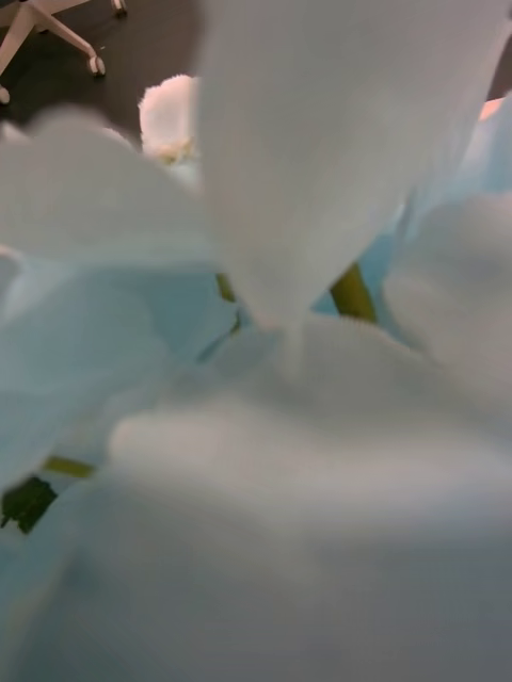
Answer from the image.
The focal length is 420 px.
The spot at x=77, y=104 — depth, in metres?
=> 1.643
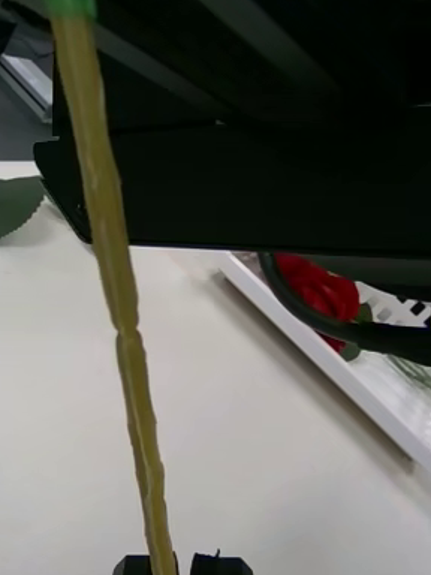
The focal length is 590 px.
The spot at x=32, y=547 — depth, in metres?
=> 0.313
